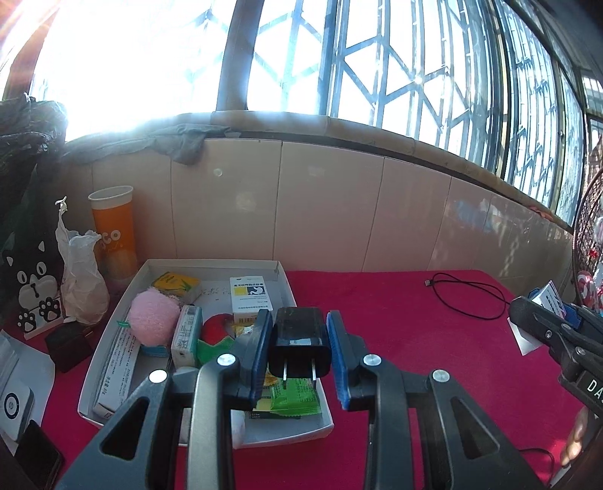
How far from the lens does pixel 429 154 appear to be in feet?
1.480

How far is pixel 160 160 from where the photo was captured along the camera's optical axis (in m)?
0.337

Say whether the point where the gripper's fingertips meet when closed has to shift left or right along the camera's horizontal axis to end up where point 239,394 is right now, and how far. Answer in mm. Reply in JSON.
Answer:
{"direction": "left", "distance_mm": 20}

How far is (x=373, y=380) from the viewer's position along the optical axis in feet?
0.231

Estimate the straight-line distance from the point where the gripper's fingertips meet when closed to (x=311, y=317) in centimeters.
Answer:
1.3

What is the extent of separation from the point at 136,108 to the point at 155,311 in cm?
55.1

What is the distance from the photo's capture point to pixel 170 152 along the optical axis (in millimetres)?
324

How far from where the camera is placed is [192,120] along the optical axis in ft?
1.109

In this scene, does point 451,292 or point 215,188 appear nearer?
point 215,188

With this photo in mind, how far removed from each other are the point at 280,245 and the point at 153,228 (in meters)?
0.256

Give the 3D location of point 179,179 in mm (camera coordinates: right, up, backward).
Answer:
(-213, 134, -360)

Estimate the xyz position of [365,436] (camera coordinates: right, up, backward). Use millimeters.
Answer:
(70, -191, -183)

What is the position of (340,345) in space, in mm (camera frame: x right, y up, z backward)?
(17, -37, -90)

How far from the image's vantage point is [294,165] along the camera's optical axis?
386mm

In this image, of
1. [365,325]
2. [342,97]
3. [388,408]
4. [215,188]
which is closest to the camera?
[388,408]

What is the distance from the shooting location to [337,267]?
49.0cm

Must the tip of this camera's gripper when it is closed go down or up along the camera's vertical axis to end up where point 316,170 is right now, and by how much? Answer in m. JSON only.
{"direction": "up", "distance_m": 0.186}

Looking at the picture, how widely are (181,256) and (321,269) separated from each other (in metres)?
0.290

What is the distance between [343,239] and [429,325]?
0.780 ft

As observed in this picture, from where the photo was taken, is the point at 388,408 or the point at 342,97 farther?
the point at 342,97

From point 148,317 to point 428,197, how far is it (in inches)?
21.80

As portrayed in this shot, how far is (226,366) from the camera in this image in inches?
2.93

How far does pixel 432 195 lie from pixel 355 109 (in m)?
0.333

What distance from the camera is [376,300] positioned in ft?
1.341

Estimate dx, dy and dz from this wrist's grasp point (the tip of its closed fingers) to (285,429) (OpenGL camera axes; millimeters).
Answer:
(-13, -141, -57)

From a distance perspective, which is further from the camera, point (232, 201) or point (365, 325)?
point (232, 201)

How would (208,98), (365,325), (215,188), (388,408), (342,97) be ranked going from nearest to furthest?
(388,408) < (365,325) < (215,188) < (208,98) < (342,97)
